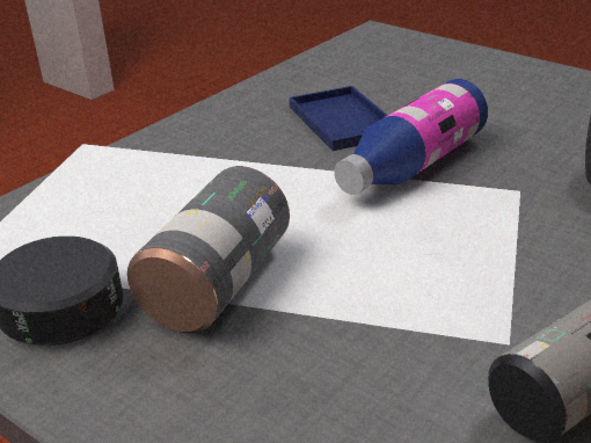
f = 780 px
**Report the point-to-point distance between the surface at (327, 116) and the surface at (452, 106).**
5.7 inches.

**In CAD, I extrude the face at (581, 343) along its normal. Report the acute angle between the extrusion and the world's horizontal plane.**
77 degrees.

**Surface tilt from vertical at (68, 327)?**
0 degrees.

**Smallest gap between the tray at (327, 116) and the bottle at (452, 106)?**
0.7 inches.

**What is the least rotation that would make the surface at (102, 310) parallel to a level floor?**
90 degrees.

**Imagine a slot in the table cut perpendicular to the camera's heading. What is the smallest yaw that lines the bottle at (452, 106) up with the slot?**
49 degrees.

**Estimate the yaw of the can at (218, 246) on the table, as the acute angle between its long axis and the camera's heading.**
24 degrees.

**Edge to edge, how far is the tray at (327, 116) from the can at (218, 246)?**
6.3 inches.

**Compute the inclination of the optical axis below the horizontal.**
32 degrees.

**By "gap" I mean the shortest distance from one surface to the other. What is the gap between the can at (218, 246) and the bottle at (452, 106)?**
2.9 inches.

